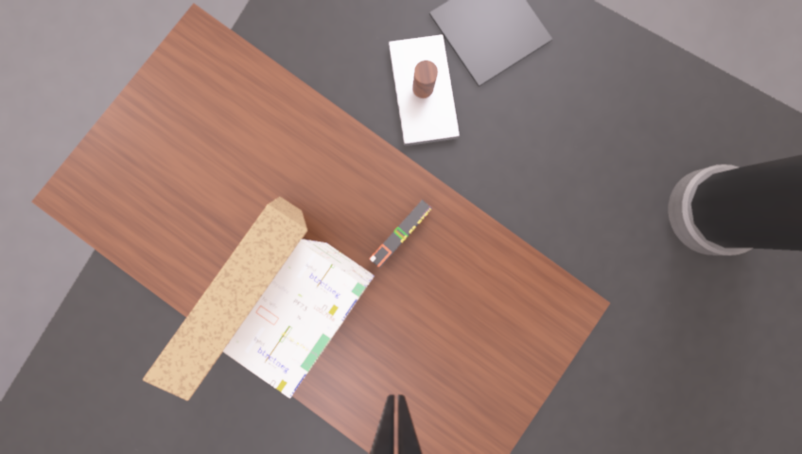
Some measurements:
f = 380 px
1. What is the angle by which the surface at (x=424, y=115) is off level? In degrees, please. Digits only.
0
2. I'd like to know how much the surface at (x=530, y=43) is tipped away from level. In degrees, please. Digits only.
0
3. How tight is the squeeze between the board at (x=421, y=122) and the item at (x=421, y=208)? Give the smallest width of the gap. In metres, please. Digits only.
0.061
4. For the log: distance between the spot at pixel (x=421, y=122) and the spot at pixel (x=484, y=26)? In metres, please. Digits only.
0.126
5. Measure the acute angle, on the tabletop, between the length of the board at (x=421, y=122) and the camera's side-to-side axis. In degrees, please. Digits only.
81
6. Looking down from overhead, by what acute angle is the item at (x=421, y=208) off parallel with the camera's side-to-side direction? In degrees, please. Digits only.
49
